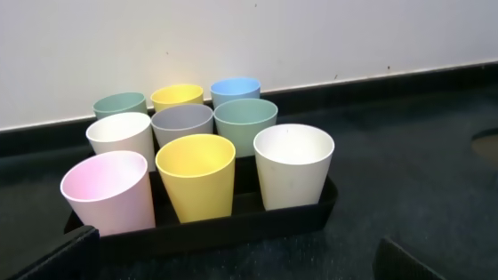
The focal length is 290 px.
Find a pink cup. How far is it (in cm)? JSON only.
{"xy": [105, 186], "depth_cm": 29.1}
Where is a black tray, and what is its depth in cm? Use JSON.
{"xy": [255, 223], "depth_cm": 27.8}
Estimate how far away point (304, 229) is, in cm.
29.5
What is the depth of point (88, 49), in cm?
45.7
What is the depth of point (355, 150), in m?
0.42
